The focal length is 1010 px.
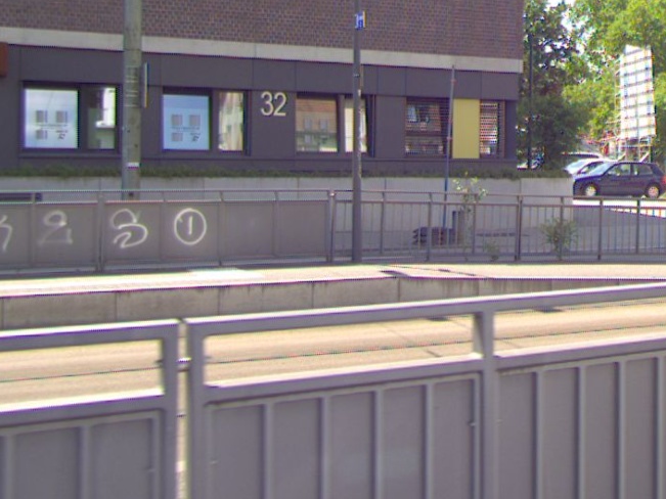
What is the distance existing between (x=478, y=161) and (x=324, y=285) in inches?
521

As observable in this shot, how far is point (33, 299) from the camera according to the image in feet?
33.7

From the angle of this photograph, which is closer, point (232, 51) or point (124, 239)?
point (124, 239)

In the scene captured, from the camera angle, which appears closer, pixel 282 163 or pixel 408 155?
pixel 282 163

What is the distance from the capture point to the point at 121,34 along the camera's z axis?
71.8 ft

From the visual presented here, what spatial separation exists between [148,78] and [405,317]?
13.6m

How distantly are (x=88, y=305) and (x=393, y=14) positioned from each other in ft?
49.3

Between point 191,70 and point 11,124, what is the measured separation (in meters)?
3.69

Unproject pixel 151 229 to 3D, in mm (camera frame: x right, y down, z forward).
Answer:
(-2128, -261, 12824)

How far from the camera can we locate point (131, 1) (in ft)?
61.3

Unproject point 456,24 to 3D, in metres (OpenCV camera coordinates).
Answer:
(3.02, -5.29, 24.25)

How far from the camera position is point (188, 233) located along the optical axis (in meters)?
13.0

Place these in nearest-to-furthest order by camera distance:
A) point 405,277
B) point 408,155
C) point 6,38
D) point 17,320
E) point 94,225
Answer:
point 17,320 → point 405,277 → point 94,225 → point 6,38 → point 408,155

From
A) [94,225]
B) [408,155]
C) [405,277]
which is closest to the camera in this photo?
[405,277]

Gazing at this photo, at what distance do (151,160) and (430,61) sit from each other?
701 centimetres

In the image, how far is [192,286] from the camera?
10.8 meters

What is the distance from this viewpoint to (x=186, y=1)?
72.7ft

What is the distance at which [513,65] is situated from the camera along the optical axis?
25008 mm

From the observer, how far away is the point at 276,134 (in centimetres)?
2317

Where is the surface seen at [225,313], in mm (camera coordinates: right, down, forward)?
(-1026, 596, 10508)

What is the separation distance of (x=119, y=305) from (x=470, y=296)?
368 centimetres

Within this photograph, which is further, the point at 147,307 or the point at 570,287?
the point at 570,287

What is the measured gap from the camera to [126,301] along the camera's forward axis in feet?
34.5
